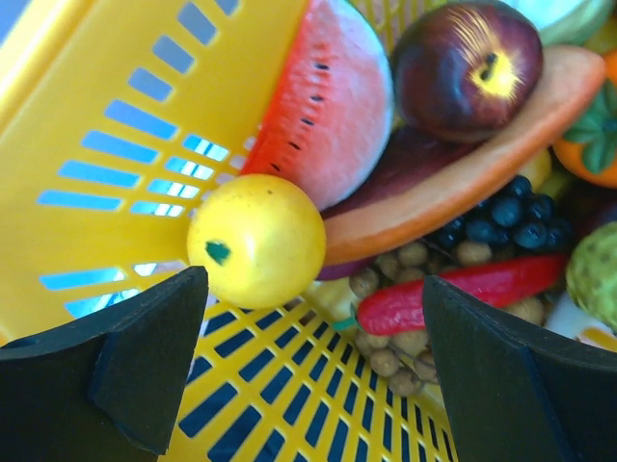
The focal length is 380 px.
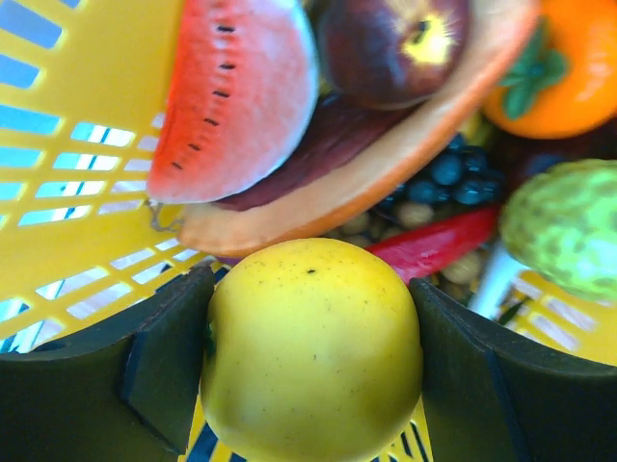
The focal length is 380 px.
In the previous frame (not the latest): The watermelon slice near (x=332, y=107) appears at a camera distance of 214 mm.
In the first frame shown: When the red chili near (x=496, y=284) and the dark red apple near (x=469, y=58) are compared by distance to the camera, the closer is the dark red apple.
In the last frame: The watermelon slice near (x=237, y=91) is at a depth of 195 mm.
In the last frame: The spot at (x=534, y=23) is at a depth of 192 mm.
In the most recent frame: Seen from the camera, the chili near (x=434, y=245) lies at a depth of 227 mm.
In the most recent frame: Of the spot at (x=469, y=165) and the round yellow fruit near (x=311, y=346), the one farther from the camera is the spot at (x=469, y=165).
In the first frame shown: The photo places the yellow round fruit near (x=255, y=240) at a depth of 194 mm.
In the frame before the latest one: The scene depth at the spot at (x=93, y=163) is 160 mm.
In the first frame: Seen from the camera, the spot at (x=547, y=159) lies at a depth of 254 mm.
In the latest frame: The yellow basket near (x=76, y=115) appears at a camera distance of 152 mm.
